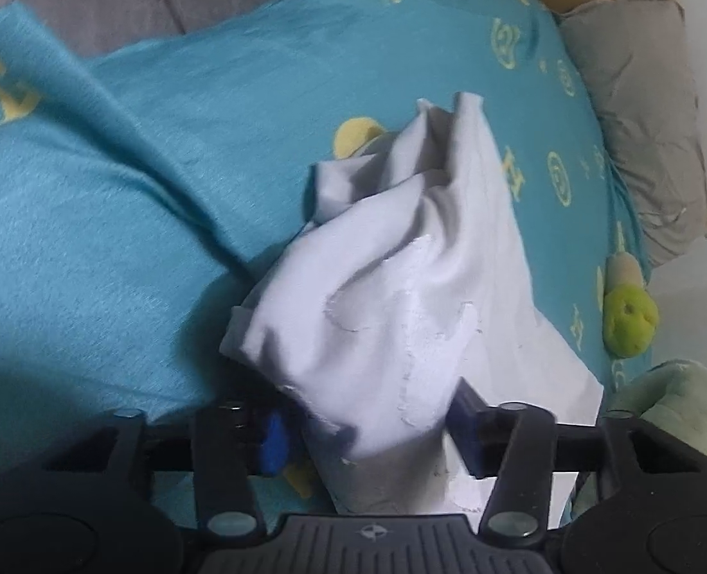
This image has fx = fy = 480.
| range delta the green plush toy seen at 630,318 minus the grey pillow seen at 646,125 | -0.239 m. |
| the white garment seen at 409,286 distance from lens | 0.144 m. |
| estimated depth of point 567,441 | 0.092 m. |
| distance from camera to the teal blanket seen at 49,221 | 0.127 m. |
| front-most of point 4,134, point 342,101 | Point 4,134. |
